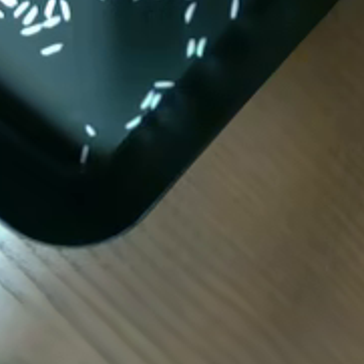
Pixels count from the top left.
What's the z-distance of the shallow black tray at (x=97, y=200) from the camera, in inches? 7.9 in
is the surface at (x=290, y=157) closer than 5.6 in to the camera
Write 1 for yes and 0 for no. 0
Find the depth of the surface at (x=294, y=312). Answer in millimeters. 247 mm
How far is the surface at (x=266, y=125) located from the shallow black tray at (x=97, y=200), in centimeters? 6.3 cm
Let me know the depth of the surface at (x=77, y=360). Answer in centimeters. 24.3 cm
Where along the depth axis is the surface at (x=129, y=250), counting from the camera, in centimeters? 23.1 cm
